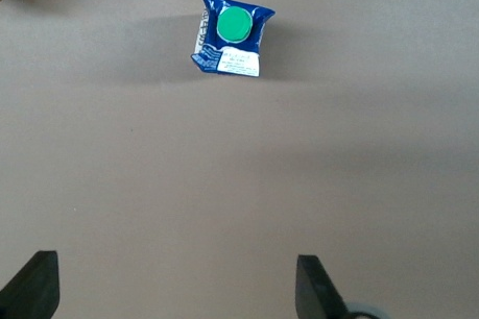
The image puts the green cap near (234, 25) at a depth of 14.6 inches.
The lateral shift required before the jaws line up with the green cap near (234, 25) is 1.5 inches right.
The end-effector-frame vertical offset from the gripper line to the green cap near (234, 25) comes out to 5.3 inches up.
